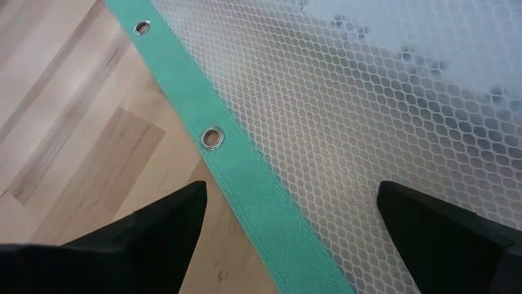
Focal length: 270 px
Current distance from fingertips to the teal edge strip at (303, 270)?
approximately 3.9 centimetres
